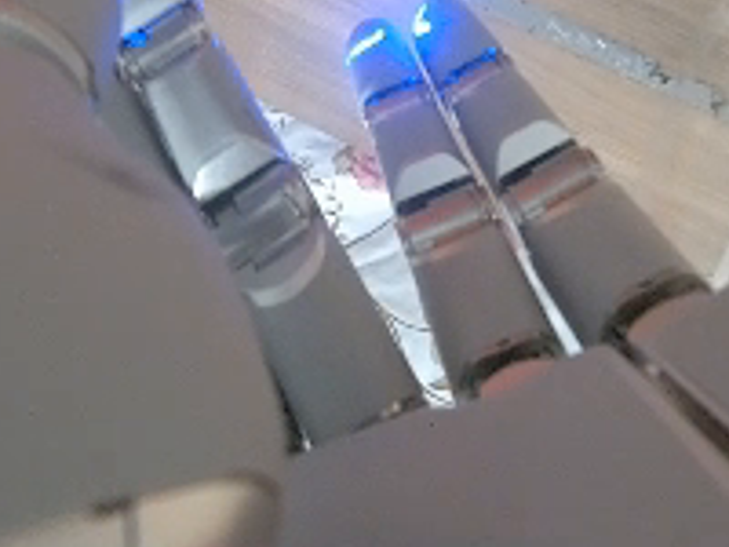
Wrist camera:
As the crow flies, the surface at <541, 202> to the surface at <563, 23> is 229 mm.
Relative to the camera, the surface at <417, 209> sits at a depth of 132 mm.
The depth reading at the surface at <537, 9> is 329 mm.
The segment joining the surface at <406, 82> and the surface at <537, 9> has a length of 195 mm.
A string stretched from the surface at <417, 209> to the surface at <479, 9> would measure 240 mm.
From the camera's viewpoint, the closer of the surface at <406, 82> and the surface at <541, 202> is the surface at <541, 202>.
